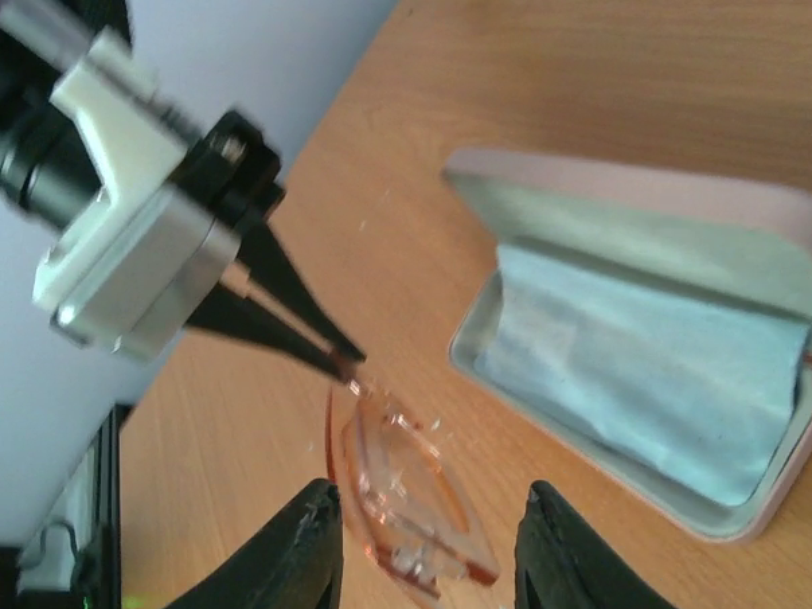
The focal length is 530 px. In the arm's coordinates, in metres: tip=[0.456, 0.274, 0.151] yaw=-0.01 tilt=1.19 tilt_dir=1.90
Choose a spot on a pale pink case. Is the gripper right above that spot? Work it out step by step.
Pale pink case: pixel (768, 245)
Spot straight below the gripper: (691, 577)
Offset right in the image ~ 0.063 m
Offset up in the image ~ 0.066 m
Image right, in the arm's axes = (cos(yaw), sin(yaw)) = (cos(-0.01), sin(-0.01)) = (1.000, -0.010)
Image up, in the arm's axes = (-sin(yaw), cos(yaw)) = (0.010, 1.000)
Move = offset right * image right + offset up * image up = 0.063 * (1.000, -0.010) + 0.066 * (0.010, 1.000) = (0.064, 0.065) m
Goal = tip + move = (0.456, 0.274) + (0.064, 0.065) = (0.520, 0.339) m
Distance to move = sqrt(0.064**2 + 0.065**2) = 0.091 m
Lined up (within 0.02 m)? 0.091 >= 0.02, so no
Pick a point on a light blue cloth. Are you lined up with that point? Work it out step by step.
Light blue cloth: pixel (682, 382)
Spot straight below the gripper: (691, 577)
Offset right in the image ~ 0.018 m
Offset up in the image ~ 0.066 m
Image right, in the arm's axes = (cos(yaw), sin(yaw)) = (cos(-0.01), sin(-0.01)) = (1.000, -0.010)
Image up, in the arm's axes = (-sin(yaw), cos(yaw)) = (0.010, 1.000)
Move = offset right * image right + offset up * image up = 0.018 * (1.000, -0.010) + 0.066 * (0.010, 1.000) = (0.019, 0.066) m
Goal = tip + move = (0.456, 0.274) + (0.019, 0.066) = (0.475, 0.340) m
Distance to move = sqrt(0.019**2 + 0.066**2) = 0.069 m
Lined up (within 0.02 m)? 0.069 >= 0.02, so no
